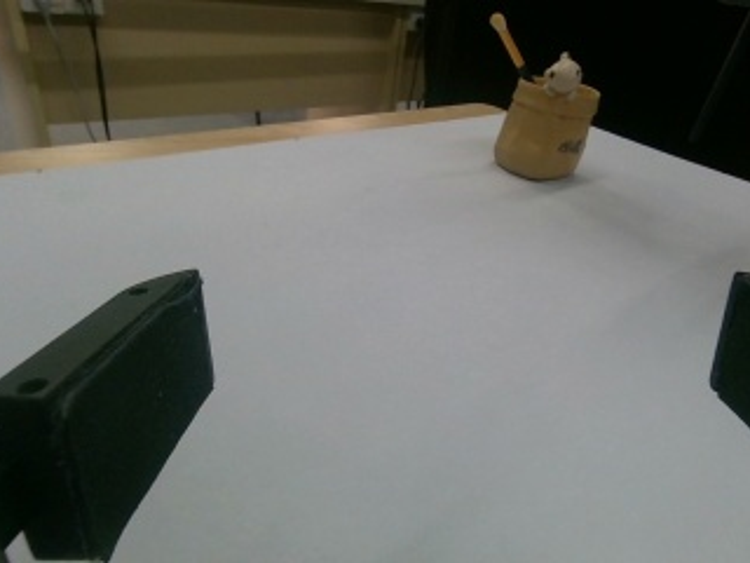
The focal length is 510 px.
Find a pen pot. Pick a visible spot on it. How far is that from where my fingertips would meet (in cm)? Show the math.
Where the fingertips would meet: pixel (453, 310), depth: about 11.2 cm
Pen pot: pixel (540, 144), depth: about 43.9 cm
Ahead = object depth - fingertip depth = 43.9 - 11.2 = 32.7 cm
Right of the fingertips: about 10.6 cm
Down from the fingertips: about -12.4 cm
Distance = sqrt(ahead^2 + right^2 + down^2) = sqrt(32.7^2 + 10.6^2 + (-12.4)^2) = 36.5 cm
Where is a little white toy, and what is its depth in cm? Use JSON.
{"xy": [563, 76], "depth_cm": 40.7}
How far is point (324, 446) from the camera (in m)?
0.187
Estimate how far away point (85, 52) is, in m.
1.273
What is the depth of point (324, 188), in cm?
38.0
